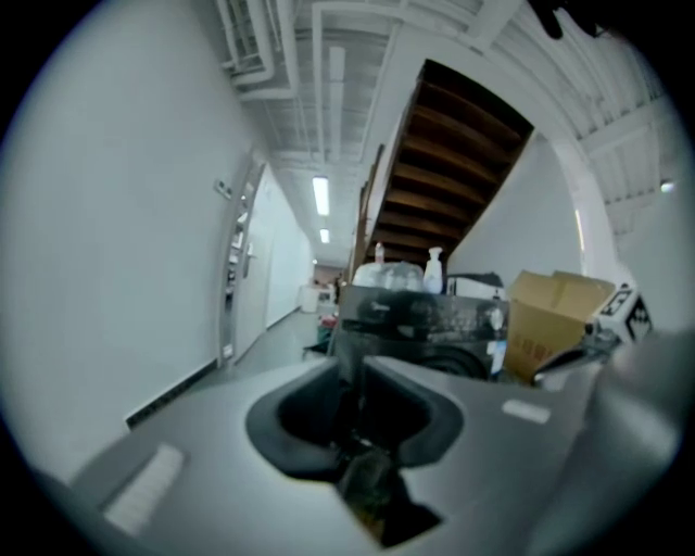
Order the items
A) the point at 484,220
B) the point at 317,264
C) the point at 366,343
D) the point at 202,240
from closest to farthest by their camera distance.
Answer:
the point at 366,343 < the point at 202,240 < the point at 484,220 < the point at 317,264

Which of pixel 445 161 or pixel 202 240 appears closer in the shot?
pixel 202 240

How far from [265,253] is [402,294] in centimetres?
188.3

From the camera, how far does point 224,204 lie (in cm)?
106.4

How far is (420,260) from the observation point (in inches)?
89.50

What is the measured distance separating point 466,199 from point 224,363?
9.806 ft

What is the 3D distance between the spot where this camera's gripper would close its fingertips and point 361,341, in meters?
0.319

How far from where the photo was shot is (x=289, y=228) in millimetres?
2847

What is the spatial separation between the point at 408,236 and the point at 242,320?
214.0 cm

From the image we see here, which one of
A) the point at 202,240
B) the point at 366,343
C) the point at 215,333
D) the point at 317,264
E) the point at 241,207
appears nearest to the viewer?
the point at 366,343

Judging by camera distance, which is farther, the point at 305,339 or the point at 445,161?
the point at 305,339

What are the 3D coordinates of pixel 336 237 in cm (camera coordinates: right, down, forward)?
(-32.9, -104.0, 401.5)

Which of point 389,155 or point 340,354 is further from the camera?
point 389,155

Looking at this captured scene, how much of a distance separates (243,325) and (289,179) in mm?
2240

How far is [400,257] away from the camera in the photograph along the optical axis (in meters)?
2.244

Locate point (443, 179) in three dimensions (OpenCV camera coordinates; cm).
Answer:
(95.9, -100.9, 138.1)

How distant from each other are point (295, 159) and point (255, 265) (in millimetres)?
1444

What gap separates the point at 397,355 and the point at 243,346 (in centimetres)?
167.2

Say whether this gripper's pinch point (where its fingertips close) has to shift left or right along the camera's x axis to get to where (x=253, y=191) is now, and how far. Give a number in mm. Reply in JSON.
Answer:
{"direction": "left", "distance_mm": 917}

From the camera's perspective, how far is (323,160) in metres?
1.708

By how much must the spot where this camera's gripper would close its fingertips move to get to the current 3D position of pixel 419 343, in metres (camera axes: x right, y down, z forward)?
(0.179, 0.120, 0.289)

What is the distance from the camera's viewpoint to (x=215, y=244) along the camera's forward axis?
1.061 m

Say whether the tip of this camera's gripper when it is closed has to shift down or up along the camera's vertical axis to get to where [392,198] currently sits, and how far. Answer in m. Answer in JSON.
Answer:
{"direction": "up", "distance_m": 0.873}

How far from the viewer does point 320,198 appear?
2.500 m

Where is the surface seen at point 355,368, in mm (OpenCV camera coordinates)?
(17, 239, 401)

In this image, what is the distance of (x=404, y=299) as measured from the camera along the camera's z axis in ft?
1.358

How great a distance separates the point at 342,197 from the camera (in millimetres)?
2812
